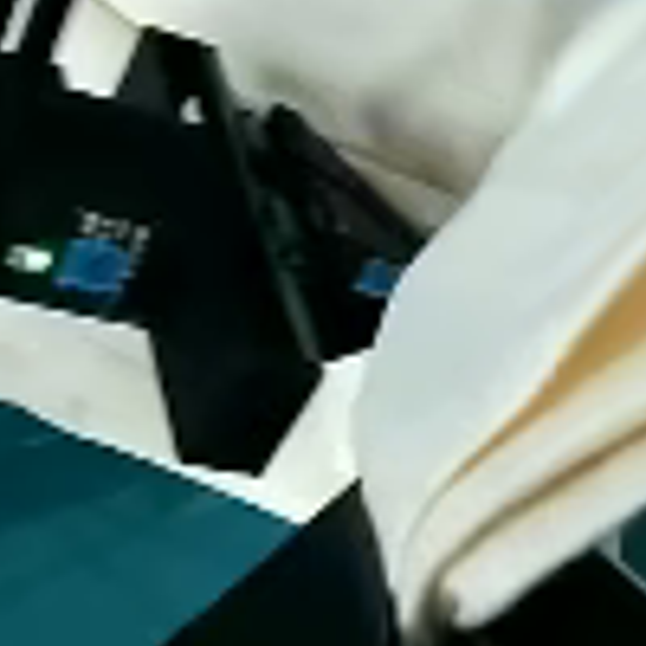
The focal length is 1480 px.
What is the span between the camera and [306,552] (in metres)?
0.137

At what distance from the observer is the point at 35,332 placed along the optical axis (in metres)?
0.503

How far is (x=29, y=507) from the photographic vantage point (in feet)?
1.668

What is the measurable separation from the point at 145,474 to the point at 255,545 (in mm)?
47

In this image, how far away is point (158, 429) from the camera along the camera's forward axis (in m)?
0.479

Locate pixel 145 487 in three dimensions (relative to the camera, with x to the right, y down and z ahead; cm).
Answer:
(-5.7, 5.3, 48.3)

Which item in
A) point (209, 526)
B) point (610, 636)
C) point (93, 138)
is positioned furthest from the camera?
point (209, 526)

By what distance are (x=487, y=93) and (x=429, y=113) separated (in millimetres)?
19

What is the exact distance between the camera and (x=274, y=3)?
1.483 feet

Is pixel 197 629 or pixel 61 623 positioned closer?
pixel 197 629

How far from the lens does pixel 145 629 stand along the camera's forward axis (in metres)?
0.482

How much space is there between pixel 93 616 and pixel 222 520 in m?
0.062

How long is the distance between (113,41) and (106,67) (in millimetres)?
11

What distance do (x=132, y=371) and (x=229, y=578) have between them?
74 mm

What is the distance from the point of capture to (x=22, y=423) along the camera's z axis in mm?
511

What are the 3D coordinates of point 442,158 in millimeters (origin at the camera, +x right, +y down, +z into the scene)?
(34, -48, 424)

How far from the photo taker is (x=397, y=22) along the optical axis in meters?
0.431

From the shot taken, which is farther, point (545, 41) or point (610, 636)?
point (545, 41)

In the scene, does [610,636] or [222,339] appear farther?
[222,339]

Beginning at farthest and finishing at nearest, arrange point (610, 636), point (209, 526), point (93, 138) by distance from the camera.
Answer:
point (209, 526)
point (93, 138)
point (610, 636)

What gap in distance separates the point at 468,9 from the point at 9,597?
0.832 feet

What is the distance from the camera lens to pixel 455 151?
422 millimetres

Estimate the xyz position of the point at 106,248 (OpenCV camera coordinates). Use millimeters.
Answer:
(-50, -17, 344)
